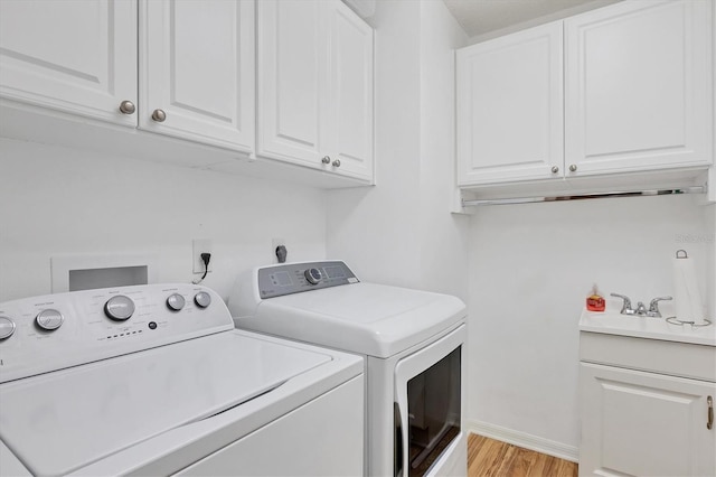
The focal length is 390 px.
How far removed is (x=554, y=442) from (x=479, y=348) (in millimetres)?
654

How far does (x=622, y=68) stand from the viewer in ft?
5.84

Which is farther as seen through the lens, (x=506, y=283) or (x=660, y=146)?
(x=506, y=283)

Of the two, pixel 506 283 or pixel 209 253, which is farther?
pixel 506 283

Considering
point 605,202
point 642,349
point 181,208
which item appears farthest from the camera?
point 605,202

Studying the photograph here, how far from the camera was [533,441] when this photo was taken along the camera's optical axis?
2340mm

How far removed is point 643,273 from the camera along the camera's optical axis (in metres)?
2.04

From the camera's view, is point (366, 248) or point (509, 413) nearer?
point (366, 248)

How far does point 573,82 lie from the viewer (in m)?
1.89

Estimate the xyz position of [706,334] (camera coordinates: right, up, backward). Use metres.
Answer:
(1.50, -0.41, -1.66)

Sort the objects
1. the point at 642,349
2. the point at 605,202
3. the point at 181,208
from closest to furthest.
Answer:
the point at 181,208 → the point at 642,349 → the point at 605,202

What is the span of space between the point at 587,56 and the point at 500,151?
57 cm

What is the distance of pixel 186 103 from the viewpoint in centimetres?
110

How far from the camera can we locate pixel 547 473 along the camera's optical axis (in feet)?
6.92

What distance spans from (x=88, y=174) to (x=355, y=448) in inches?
44.5

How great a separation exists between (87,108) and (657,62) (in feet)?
7.11

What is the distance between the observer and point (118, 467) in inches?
21.5

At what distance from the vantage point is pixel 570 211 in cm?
224

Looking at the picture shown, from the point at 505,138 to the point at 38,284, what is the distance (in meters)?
2.06

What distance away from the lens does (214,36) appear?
3.84 feet

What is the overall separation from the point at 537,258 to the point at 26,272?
238 cm

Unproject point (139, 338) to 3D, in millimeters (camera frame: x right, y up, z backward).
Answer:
(-612, -280, -1080)

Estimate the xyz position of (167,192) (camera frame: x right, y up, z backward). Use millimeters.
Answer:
(-691, 168, -1398)
